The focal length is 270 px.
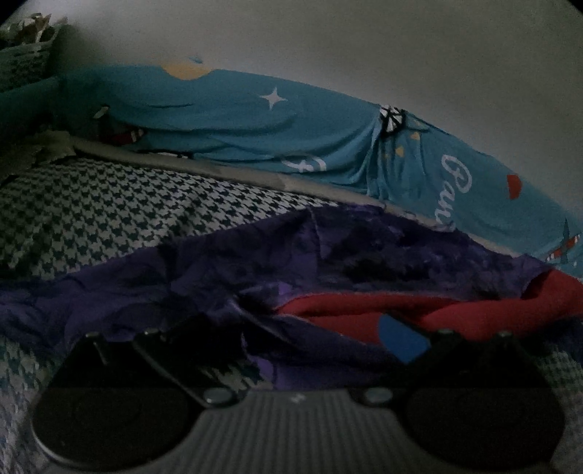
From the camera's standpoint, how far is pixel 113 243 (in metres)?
0.253

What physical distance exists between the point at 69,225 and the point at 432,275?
0.447 metres

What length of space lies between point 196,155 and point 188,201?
5.36 inches

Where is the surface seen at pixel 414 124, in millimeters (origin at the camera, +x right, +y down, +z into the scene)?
(205, -224, 409)

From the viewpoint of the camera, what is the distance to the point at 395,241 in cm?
33.6

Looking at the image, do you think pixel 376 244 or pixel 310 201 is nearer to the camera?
pixel 376 244

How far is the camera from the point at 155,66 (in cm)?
38.1

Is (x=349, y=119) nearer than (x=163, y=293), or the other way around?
(x=163, y=293)

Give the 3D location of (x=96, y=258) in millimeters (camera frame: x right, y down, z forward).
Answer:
(-211, 5, 231)

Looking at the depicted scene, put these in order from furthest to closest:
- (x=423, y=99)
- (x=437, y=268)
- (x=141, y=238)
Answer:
(x=423, y=99) → (x=437, y=268) → (x=141, y=238)

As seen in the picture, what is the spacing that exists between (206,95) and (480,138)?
561mm

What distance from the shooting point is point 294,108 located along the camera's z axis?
1.315 feet

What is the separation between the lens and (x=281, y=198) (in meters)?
0.395

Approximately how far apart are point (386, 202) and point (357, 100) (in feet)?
0.608

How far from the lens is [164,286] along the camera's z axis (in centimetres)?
20.9

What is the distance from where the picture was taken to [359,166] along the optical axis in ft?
1.395

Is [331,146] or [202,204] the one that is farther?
[331,146]

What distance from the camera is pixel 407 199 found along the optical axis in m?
0.446

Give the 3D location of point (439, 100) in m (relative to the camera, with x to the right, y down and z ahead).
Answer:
(0.287, -0.308, 0.436)

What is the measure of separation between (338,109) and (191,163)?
258mm

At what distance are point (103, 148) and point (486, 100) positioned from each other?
2.558 ft

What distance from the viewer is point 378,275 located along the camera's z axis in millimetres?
268

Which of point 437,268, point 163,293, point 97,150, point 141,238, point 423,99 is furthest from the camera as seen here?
point 423,99
